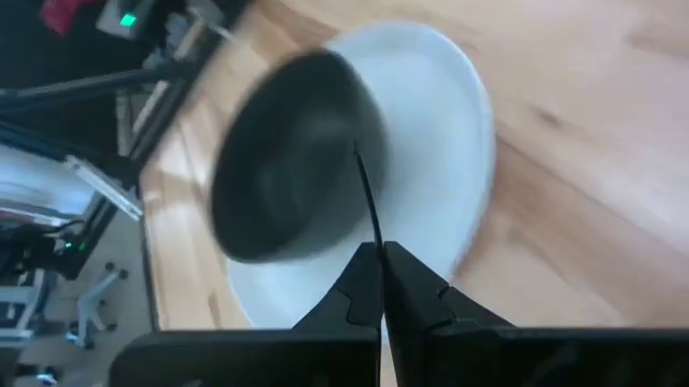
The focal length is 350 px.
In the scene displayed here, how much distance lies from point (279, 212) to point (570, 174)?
0.201m

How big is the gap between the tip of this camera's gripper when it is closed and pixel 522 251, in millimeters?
118

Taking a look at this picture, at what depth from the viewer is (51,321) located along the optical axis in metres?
2.501

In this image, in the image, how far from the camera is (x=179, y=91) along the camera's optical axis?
595 millimetres

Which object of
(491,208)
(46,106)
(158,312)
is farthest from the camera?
(46,106)

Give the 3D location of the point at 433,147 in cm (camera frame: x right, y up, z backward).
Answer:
(6.1, 3.3, -24.3)

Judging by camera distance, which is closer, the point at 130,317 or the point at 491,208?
the point at 491,208

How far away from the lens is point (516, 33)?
0.231 meters

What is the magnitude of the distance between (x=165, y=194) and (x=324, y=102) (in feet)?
1.254

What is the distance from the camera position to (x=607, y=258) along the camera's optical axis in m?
0.164

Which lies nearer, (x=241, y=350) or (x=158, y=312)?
(x=241, y=350)

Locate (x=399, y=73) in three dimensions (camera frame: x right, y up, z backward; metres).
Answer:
(0.044, 0.099, -0.283)

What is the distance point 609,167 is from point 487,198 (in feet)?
0.203

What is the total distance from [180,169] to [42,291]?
8.746 ft

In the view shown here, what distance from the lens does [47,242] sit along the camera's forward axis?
2.163ft

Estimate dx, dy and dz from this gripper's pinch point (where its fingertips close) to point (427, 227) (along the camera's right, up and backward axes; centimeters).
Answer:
(4.3, -0.2, -12.0)

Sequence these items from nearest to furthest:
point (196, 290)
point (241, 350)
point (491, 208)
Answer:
point (241, 350) → point (491, 208) → point (196, 290)

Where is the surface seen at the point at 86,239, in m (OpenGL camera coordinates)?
(-0.505, -0.084, -0.677)

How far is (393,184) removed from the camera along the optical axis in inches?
10.16

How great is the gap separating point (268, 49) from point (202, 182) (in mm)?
194

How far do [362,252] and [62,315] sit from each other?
3.334 meters

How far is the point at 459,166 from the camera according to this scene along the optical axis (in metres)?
0.225

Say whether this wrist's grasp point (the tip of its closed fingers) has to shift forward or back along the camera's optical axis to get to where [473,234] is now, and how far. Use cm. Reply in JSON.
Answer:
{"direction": "forward", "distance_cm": 10.0}

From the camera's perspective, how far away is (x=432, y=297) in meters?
0.069

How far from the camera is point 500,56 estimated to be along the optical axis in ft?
0.766

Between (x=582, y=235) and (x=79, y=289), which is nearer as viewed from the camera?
(x=582, y=235)

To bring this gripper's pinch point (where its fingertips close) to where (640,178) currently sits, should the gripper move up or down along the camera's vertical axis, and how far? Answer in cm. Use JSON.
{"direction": "up", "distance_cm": 2.7}
